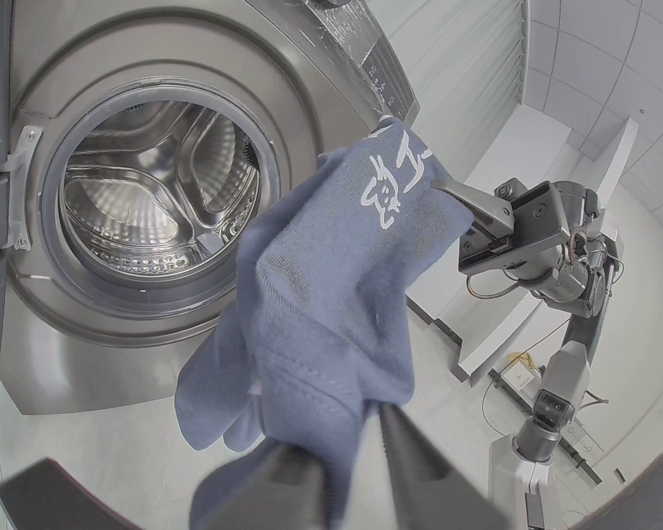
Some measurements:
Which one is deeper in the image, the spot at 175,119 or the spot at 509,321? Answer in a sentence. -> For the spot at 509,321 versus the spot at 175,119, the deeper object is the spot at 509,321.
What is the depth value of the spot at 472,91? I need it in meters. Roughly is fine. Answer in a sentence. -> The spot at 472,91 appears at a camera distance of 1.23 m.
Checking: how far is the spot at 213,212 from my camera right now? I need it in meters. Roughly is fine. Answer in a sentence. -> Relative to the camera, the spot at 213,212 sits at a depth of 0.58 m.
Tell me whether the spot at 171,377 is closer to the camera than the spot at 165,213. Reply YES or NO. -> YES
Estimate depth: the spot at 496,182. I need it in meters. Roughly is fine. Answer in a sentence. -> The spot at 496,182 has a depth from the camera of 2.00 m.
